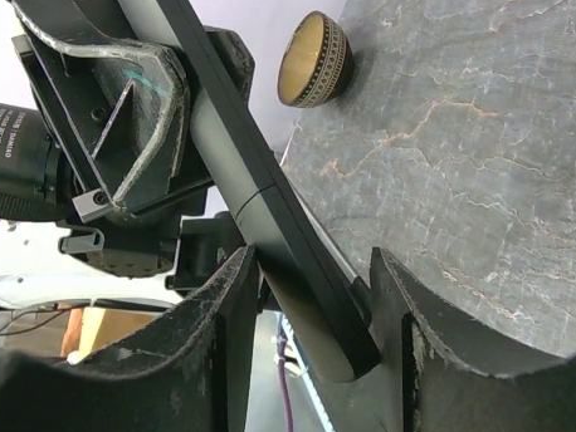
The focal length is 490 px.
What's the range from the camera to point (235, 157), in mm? 135 mm, roughly.
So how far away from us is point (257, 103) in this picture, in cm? Close to 71.9 cm.
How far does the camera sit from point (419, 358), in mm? The depth is 82 mm.
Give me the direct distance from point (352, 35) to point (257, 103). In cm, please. Best guess: 18.9 cm.
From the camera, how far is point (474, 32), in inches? Depth: 15.3 in.
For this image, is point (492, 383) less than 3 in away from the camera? yes
